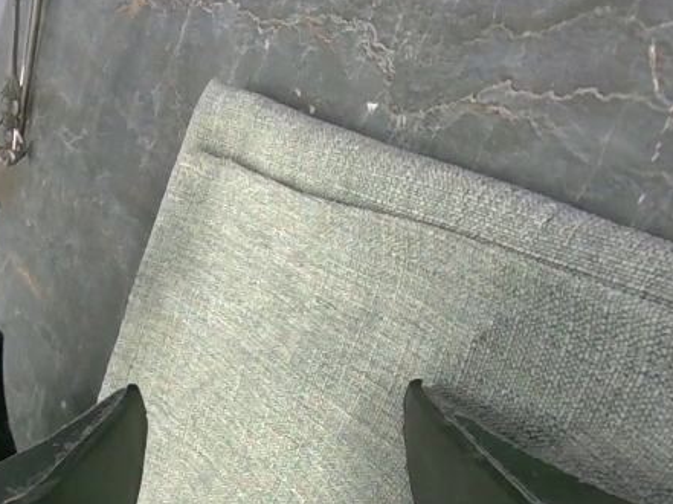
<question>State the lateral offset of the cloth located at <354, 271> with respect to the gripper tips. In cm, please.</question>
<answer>right: 2</answer>
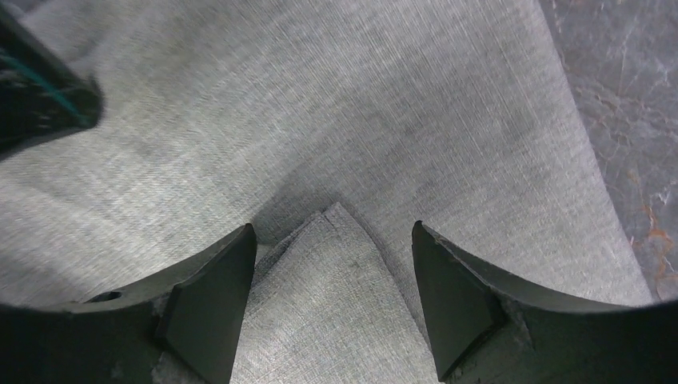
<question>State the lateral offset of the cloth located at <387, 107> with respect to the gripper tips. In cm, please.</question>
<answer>right: 2</answer>
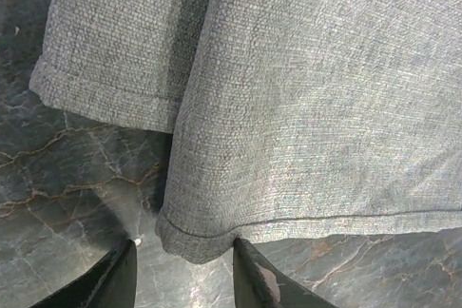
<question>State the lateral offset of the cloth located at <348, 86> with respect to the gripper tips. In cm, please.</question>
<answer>right: 6</answer>
